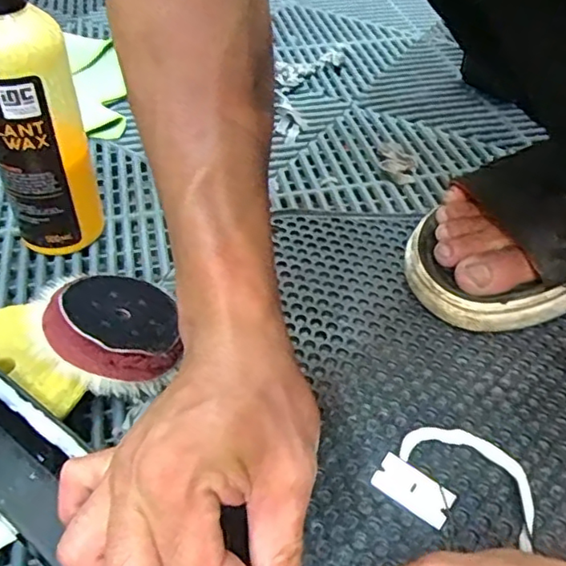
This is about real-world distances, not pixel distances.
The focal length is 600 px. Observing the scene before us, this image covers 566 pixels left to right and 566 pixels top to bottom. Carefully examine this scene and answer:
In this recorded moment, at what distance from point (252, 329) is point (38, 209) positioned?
0.759 feet

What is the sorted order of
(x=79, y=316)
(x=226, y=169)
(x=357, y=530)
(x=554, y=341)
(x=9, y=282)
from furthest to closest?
(x=9, y=282) > (x=554, y=341) > (x=79, y=316) > (x=357, y=530) > (x=226, y=169)

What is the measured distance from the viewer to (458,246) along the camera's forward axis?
41.5cm

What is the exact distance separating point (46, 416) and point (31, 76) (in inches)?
7.85

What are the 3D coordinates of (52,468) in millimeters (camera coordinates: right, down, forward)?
(-117, 94, 310)

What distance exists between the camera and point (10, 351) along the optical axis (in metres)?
0.359

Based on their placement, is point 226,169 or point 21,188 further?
point 21,188

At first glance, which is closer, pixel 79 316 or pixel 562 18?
pixel 79 316

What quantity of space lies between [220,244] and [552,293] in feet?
0.789

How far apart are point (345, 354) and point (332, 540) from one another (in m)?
0.117

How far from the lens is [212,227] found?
10.98 inches

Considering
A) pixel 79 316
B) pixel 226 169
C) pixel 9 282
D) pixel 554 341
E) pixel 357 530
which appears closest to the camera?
pixel 226 169

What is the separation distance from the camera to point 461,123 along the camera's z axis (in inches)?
23.66

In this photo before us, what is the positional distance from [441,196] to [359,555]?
322mm

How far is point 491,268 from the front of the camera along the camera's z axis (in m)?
0.402

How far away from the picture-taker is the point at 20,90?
1.166ft

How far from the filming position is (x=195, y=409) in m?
0.246

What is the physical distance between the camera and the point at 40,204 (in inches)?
16.42

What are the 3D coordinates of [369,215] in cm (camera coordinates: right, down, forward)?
(7.1, -5.6, 49.2)

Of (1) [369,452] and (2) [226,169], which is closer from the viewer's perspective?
(2) [226,169]

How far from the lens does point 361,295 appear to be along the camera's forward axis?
1.391 feet

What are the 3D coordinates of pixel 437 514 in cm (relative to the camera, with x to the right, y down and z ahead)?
(7.9, 11.7, 31.5)

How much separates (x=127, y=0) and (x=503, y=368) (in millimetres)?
304
